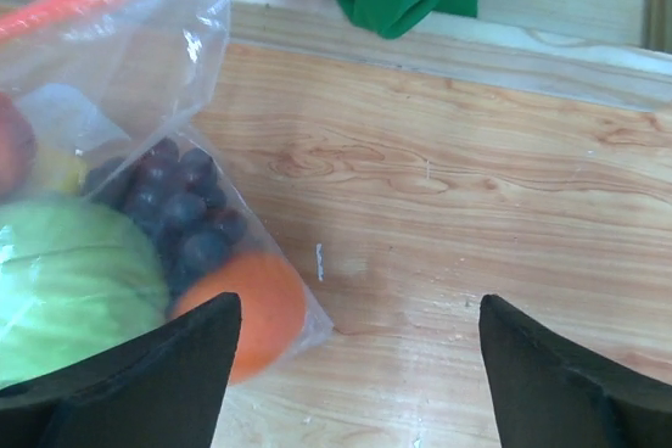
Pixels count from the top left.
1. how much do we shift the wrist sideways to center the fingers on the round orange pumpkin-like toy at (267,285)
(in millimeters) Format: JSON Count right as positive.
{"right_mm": -51}
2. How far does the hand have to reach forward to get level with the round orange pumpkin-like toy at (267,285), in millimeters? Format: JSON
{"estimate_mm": 62}
